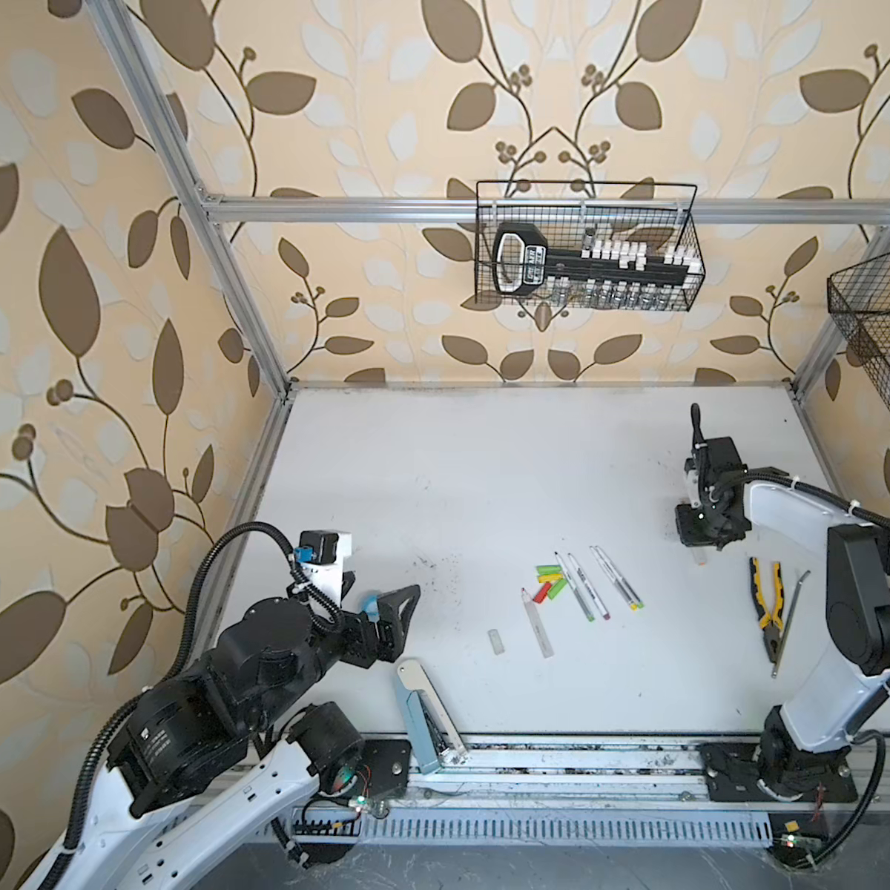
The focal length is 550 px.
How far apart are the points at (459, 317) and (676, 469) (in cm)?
53.9
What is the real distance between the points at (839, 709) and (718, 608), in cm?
34.2
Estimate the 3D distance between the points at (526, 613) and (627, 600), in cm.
17.1
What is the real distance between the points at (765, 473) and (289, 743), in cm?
67.5
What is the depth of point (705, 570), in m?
0.94
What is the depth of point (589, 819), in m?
0.72
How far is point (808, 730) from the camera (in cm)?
62.3
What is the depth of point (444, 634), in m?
0.89
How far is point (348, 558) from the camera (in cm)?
57.6
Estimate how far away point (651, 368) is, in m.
1.24
